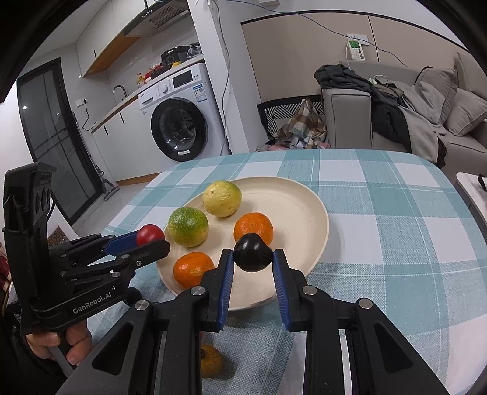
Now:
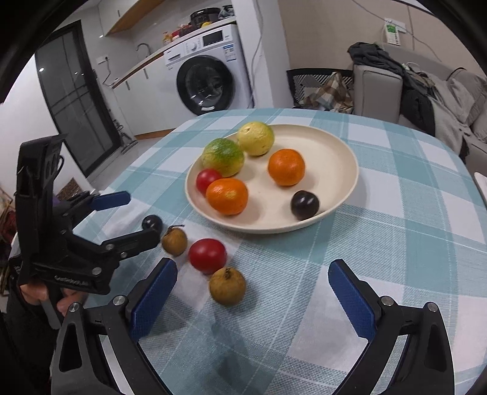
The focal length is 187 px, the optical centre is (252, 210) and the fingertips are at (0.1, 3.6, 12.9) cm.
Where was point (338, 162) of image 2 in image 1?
[308, 215]
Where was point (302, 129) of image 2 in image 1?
[270, 180]
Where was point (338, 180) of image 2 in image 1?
[309, 236]
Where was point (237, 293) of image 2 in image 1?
[212, 369]
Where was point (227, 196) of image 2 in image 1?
[192, 273]
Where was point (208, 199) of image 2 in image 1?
[175, 277]
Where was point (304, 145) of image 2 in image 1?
[273, 198]
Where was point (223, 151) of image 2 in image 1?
[183, 223]
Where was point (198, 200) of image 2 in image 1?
[168, 273]
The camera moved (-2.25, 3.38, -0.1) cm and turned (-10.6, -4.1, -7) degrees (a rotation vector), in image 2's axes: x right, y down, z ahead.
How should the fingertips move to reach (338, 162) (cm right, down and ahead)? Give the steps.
In image 1: (308, 215)
Lens distortion: too large to triangulate
Estimated depth: about 20.3 cm
Right of the camera: about 10.3 cm
Down from the camera: about -5.8 cm
Offset = (right, down, depth) - fingertips = (10.3, -5.8, 20.3) - (0.1, 3.6, 12.9) = (10.2, -9.4, 7.4) cm
Between the fingers? no
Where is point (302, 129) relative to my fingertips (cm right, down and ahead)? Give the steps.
In image 1: (270, 180)
Lens distortion: too large to triangulate
Estimated depth: about 24.6 cm
Right of the camera: about 7.3 cm
Down from the camera: about -11.8 cm
Offset = (right, down, depth) - fingertips = (7.3, -11.8, 24.6) - (0.1, 3.6, 12.9) = (7.2, -15.4, 11.7) cm
Between the fingers? no
